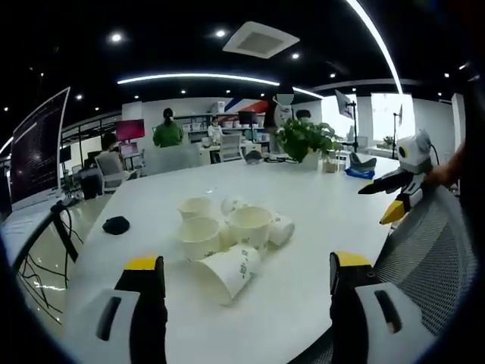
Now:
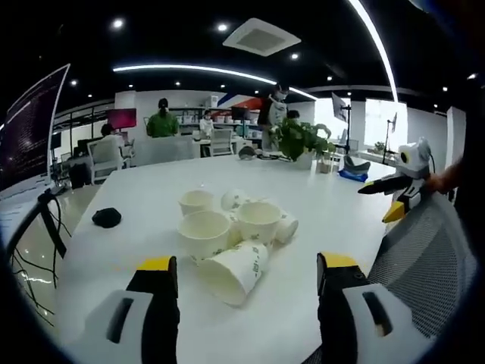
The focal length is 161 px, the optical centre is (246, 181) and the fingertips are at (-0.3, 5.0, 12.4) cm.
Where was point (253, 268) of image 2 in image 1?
[240, 270]
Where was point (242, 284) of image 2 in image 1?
[226, 286]
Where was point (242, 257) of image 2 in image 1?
[230, 259]
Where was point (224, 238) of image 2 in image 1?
[216, 241]
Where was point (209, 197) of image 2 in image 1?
[207, 203]
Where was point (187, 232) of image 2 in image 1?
[182, 236]
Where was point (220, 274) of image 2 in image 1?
[209, 275]
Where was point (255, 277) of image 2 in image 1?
[242, 279]
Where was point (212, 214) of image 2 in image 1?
[204, 219]
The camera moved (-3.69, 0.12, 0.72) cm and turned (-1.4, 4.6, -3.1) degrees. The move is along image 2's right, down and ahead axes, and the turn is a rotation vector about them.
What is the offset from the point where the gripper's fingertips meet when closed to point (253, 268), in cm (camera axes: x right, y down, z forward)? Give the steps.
In image 1: (240, 270)
Lens distortion: large, but it mostly cancels out here
With the camera's turn undone = (240, 270) rotated by (1.4, -4.6, 3.1) degrees = (222, 265)
Disparity in x = 222 - 253 = -31 px
Pixels from centre = 222 - 246 = -24 px
Depth = (focal length * move right - pixels from centre * move ahead) / disparity = (161 * (-3.69) - (-24) * 0.72) / (-31) = (-594.09 - (-17.28)) / (-31) = -576.81 / (-31) = 18.6 cm
Right of the camera ~ 0.9 cm
Down from the camera ~ 11.2 cm
From the fingertips = (right, down, depth) - fingertips = (0.9, 11.2, 18.6) - (-0.3, 5.0, 12.4) = (1.2, 6.2, 6.2) cm
Between the fingers? no
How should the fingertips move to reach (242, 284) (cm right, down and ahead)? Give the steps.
In image 1: (226, 286)
Lens distortion: too large to triangulate
Estimated depth ~ 15.0 cm
Right of the camera ~ -0.4 cm
Down from the camera ~ 11.2 cm
From the fingertips = (right, down, depth) - fingertips = (-0.4, 11.2, 15.0) - (-0.3, 5.0, 12.4) = (-0.1, 6.2, 2.6) cm
Between the fingers? no
